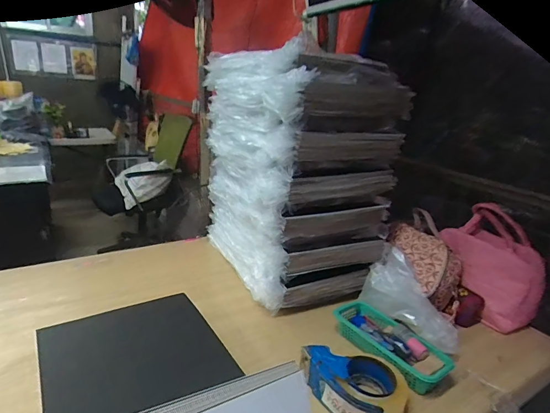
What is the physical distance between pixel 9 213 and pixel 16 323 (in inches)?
66.12

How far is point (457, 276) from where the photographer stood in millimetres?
863

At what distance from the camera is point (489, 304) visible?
86.5 centimetres

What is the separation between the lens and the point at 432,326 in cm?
75.2

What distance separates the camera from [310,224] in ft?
2.585

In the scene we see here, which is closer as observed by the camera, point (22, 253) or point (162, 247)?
point (162, 247)

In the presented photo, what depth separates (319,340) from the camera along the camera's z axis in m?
0.798

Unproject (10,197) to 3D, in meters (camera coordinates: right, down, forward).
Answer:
(-1.523, -0.053, 2.109)

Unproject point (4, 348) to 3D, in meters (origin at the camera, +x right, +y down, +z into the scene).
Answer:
(-0.507, 0.266, 0.686)

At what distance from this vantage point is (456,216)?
46.10 inches

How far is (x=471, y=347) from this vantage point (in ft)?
2.909

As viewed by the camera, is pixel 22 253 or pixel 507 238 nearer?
pixel 507 238

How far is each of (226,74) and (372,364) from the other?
2.349 feet

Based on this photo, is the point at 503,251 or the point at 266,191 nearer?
the point at 266,191

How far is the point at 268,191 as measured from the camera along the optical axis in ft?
2.401

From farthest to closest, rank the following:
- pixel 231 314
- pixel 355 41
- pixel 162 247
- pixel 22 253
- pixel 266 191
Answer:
pixel 22 253
pixel 355 41
pixel 162 247
pixel 231 314
pixel 266 191

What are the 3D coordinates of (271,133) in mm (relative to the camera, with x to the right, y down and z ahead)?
(-6, -148, 738)

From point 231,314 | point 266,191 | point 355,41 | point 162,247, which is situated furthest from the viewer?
point 355,41

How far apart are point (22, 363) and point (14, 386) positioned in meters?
0.061

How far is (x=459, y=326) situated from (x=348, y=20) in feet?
4.622

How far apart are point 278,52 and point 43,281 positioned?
0.754 meters

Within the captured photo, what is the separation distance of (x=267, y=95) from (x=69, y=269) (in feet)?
2.226

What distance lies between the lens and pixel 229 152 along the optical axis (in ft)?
3.083
